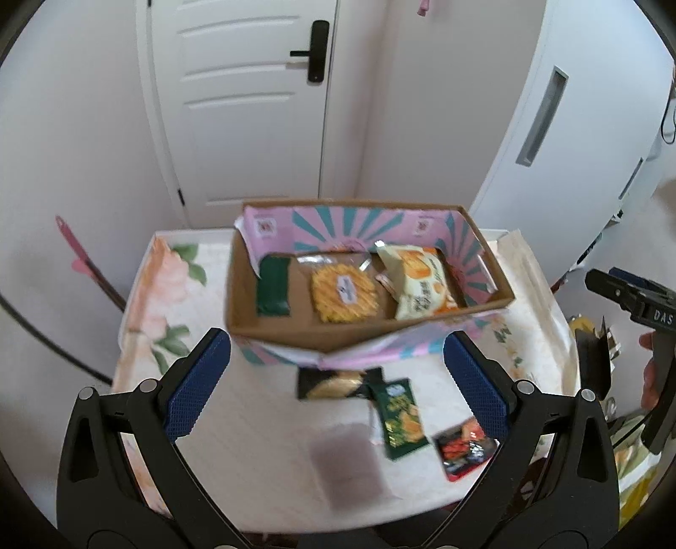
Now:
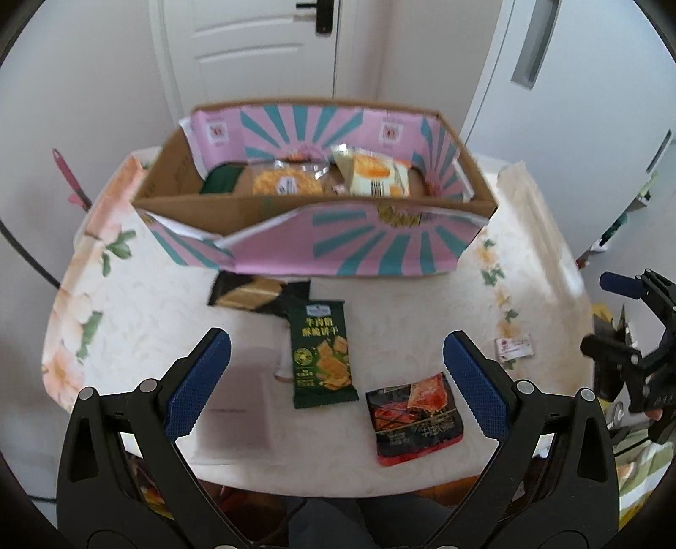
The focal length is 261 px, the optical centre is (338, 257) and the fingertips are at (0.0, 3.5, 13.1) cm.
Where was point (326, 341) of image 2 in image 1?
[404, 410]
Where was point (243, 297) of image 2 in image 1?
[332, 389]
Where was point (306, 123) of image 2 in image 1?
[353, 222]
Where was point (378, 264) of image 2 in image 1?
[427, 346]
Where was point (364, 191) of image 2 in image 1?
[417, 293]
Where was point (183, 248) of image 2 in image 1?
[270, 356]
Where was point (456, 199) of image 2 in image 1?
[481, 287]
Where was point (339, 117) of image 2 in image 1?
[383, 216]
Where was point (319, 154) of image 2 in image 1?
[360, 246]
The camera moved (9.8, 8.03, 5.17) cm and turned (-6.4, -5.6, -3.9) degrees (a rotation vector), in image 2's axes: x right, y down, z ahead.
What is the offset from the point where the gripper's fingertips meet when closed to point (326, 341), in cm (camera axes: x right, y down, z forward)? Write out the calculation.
Same point in image 1: (404, 410)
Lens distortion: too large to triangulate
Depth ≈ 20.6 cm
Right of the camera ≈ -1.0 cm
Down from the camera ≈ 6.9 cm
From the fingertips = (right, down, depth) − fingertips = (-1.0, 6.9, 20.6) − (0.0, 3.5, 13.1) = (-1.0, 3.4, 7.5) cm
Would closing now pinch that exact spot? no
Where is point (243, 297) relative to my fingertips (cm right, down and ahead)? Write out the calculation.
Same point in image 1: (332, 389)
Lens distortion: small
With the camera's turn undone = (332, 389) rotated by (6.4, 5.6, 3.9) degrees = (350, 354)
Parallax in x = 350 − 243 = 107 px
Pixels from centre = 350 − 338 = 12 px
Depth = (focal length × move right − pixels from centre × move ahead) / parallax = (261 × 9.8 − 12 × 5.17) / 107 = (2557.8 − 62.04) / 107 = 2495.76 / 107 = 23.3 cm
Right of the camera ≈ -9.0 cm
Down from the camera ≈ 3.8 cm
From the fingertips = (right, down, depth) − fingertips = (-9.0, 3.8, 23.3) − (0.0, 3.5, 13.1) = (-9.0, 0.3, 10.2) cm
Would closing now pinch that exact spot? no
